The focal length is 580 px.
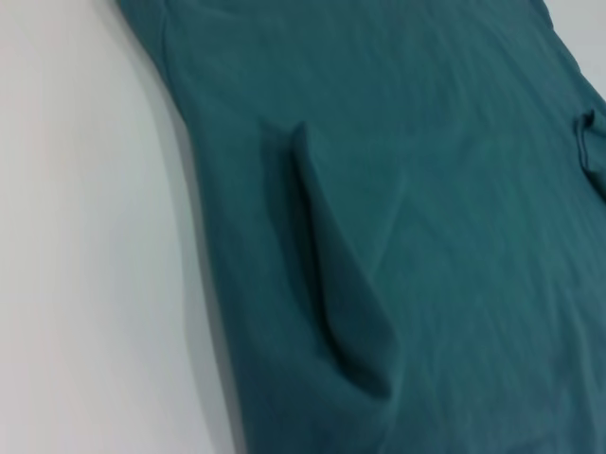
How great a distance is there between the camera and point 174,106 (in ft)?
0.801

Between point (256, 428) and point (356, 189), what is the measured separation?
0.130 m

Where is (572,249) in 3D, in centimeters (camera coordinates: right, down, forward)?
(18.8, 1.2, 39.7)

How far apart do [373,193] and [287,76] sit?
75 millimetres

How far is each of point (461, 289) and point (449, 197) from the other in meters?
0.062

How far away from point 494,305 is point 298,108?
147mm

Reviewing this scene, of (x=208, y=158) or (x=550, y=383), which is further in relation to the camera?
(x=550, y=383)

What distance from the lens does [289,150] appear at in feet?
0.875

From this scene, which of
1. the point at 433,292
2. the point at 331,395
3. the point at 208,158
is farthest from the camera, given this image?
the point at 433,292

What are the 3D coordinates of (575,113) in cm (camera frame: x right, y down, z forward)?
(25.0, -10.5, 52.2)

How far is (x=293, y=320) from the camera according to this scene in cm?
21.7

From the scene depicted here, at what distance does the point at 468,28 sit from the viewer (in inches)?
18.60

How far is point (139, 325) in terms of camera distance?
18.8 cm

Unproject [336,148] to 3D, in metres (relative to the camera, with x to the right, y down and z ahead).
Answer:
(0.020, -0.041, 0.289)

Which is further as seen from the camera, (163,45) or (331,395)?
(163,45)

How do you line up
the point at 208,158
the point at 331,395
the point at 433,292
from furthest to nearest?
the point at 433,292 → the point at 208,158 → the point at 331,395

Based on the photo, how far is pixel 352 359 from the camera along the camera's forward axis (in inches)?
8.58

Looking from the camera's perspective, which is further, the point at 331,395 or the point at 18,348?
the point at 331,395

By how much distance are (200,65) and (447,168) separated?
0.543 feet

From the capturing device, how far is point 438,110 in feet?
1.237

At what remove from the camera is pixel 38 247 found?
7.12 inches

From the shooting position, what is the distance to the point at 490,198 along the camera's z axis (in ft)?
1.189

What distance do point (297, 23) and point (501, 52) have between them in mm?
240
